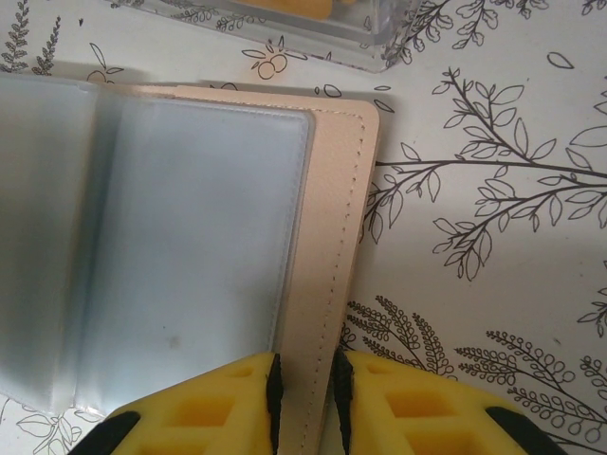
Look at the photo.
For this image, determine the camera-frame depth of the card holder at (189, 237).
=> 10.0 cm, roughly.
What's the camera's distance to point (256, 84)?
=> That's 10.2 cm.
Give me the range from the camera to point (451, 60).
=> I'd estimate 8.5 cm.
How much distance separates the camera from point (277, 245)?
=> 9.2 cm from the camera.
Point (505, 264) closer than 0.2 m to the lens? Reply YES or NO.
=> YES.
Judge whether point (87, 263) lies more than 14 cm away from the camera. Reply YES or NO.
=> NO.
